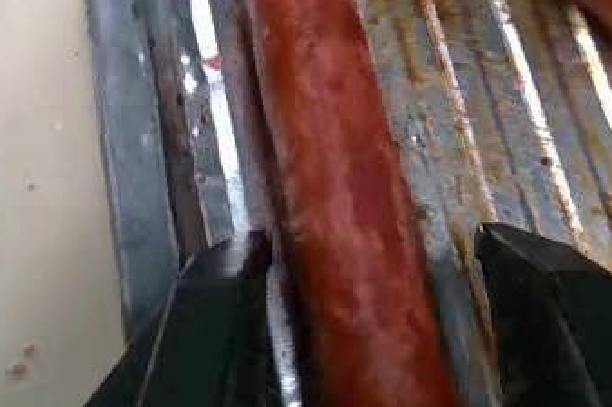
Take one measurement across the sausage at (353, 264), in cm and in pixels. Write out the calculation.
Actual size ≈ 1.8 cm
Edge pixels: (296, 279), (421, 248)
Size in pixels = √((421 − 296)² + (279 − 248)²) = 129 px
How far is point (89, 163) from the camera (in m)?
0.113
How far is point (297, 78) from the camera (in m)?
0.104
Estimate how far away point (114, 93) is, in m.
0.116
